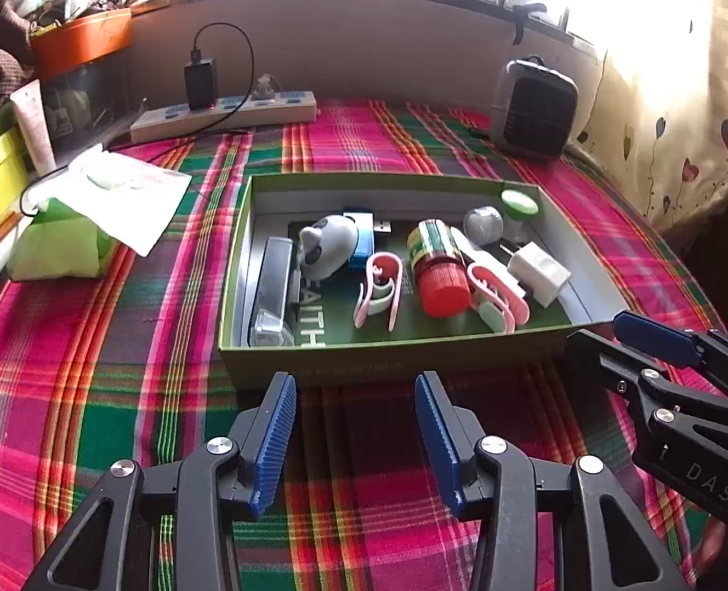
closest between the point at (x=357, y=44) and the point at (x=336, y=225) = the point at (x=336, y=225)
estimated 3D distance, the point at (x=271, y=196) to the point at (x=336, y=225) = 7.1cm
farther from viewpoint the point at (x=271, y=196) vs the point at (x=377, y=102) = the point at (x=377, y=102)
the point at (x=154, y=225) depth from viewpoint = 21.2cm
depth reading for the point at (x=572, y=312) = 21.3cm
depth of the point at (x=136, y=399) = 14.1cm
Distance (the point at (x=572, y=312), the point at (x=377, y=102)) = 44.3cm
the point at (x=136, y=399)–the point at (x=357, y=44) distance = 58.4cm
